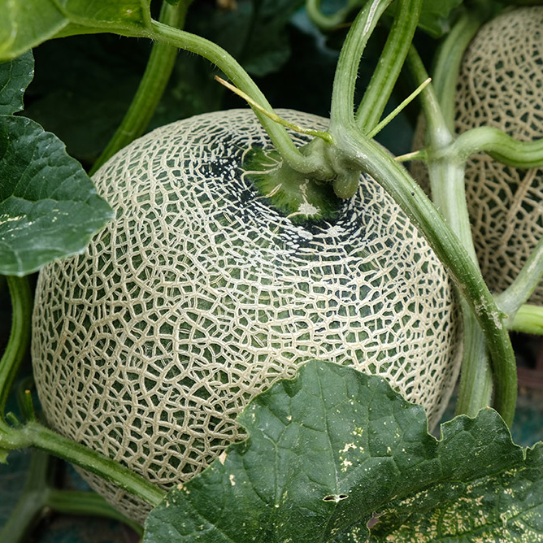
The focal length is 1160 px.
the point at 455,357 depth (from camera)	0.427 m
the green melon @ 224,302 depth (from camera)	0.377 m
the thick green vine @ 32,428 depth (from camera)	0.396 m
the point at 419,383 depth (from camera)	0.400 m
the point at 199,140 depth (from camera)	0.412 m
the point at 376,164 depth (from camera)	0.370 m
